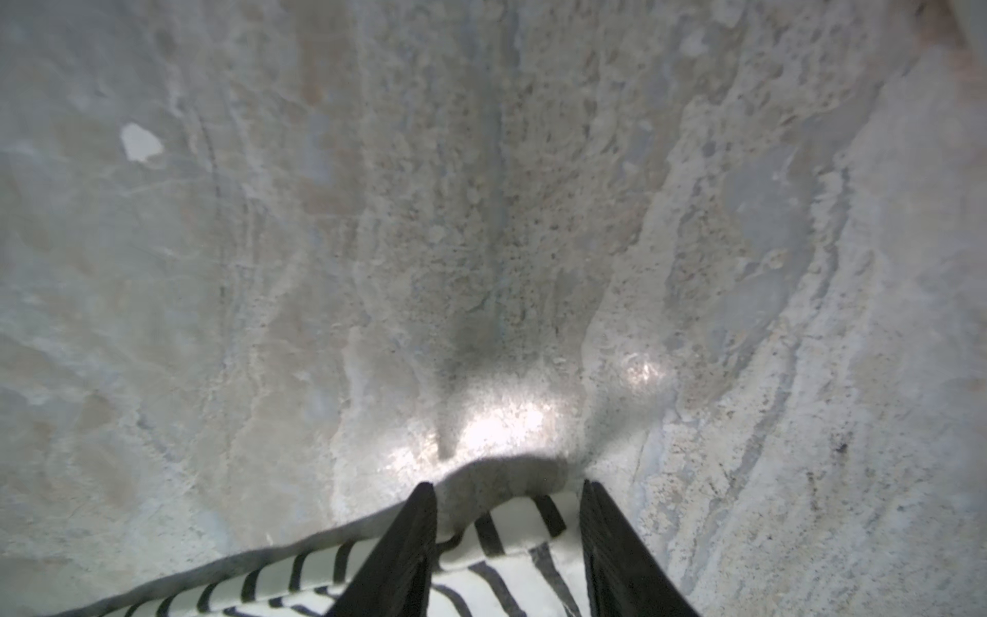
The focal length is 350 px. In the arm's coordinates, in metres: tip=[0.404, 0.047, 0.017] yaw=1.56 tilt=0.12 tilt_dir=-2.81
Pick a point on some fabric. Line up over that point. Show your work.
Fabric: pixel (509, 568)
Where the gripper would land: (503, 470)
Gap right in the image ≈ 0.001 m
Gap up in the image ≈ -0.024 m
Image right, in the arm's axes = (cos(yaw), sin(yaw)) = (cos(1.56), sin(1.56)) = (0.011, 1.000)
Image up, in the arm's axes = (-sin(yaw), cos(yaw)) = (-1.000, 0.011)
Move = gap right × image right + gap up × image up = 0.001 × (0.011, 1.000) + (-0.024) × (-1.000, 0.011) = (0.024, 0.001) m
Goal = tip + move = (0.404, 0.047) + (0.024, 0.001) = (0.428, 0.048) m
Length of the move = √(0.024² + 0.001²) = 0.024 m
Already lined up (within 0.02 m)? 0.024 ≥ 0.02, so no
